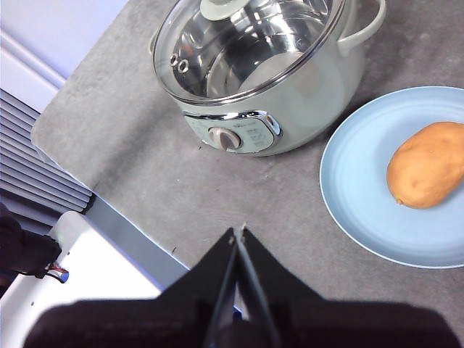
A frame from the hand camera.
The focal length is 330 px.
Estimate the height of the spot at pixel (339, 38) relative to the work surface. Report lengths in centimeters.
The spot at pixel (339, 38) is 12.0 cm above the work surface.
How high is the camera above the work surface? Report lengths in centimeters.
The camera is 36.8 cm above the work surface.
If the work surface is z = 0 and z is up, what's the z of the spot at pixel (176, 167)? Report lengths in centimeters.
The spot at pixel (176, 167) is 0.0 cm above the work surface.
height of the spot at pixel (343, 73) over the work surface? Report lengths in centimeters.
The spot at pixel (343, 73) is 7.9 cm above the work surface.
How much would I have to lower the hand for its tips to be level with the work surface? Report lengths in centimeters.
The tool tip's height over the work surface is 25.0 cm.
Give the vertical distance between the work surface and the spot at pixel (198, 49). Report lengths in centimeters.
The spot at pixel (198, 49) is 10.4 cm above the work surface.
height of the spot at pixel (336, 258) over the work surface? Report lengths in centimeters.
Measured up from the work surface, the spot at pixel (336, 258) is at 0.0 cm.
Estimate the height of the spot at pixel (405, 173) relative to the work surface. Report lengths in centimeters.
The spot at pixel (405, 173) is 5.2 cm above the work surface.
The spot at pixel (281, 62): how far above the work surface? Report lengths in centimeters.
The spot at pixel (281, 62) is 1.8 cm above the work surface.
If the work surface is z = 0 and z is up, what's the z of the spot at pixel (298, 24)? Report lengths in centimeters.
The spot at pixel (298, 24) is 5.8 cm above the work surface.
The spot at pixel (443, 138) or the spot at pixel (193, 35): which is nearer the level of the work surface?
The one that's lower is the spot at pixel (443, 138).
